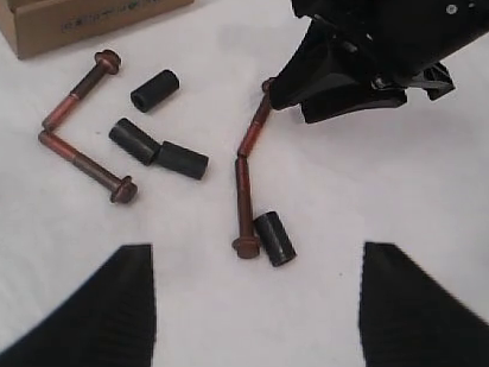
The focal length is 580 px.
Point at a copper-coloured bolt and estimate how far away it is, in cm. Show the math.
Position in the image: (106, 61)
Endpoints: (43, 127), (116, 54)
Apparent size = √((116 - 43)² + (127 - 54)²) = 103 px
Physical size ≈ 7.6 cm
Distance = focal length × physical size / apparent size = 580 × 7.6 / 103 = 42.8 cm
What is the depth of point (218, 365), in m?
0.364
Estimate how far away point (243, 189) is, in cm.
41.4
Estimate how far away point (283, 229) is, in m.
0.396
